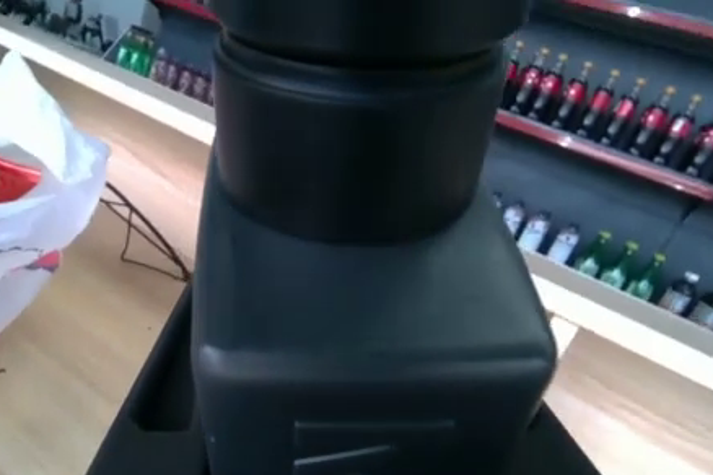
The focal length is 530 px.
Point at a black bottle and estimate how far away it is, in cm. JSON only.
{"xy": [594, 119], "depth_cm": 152.0}
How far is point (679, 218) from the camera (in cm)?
158.0
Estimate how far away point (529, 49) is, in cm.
161.6
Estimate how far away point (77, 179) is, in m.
0.308
